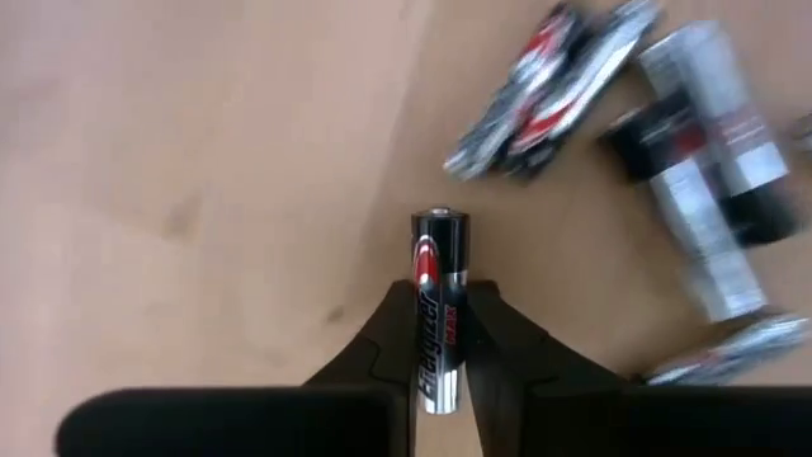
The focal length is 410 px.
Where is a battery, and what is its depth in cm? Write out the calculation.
Location: (438, 224)
Edges: (440, 207), (440, 414)
Span in the image = 414 − 207 = 207 px
Physical span ≈ 4.9 cm
Depth = focal length × physical span ÷ span in the image = 410 × 4.9 ÷ 207 = 9.7 cm
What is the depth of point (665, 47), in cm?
8.0
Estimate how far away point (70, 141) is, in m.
0.104
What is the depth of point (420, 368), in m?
0.096
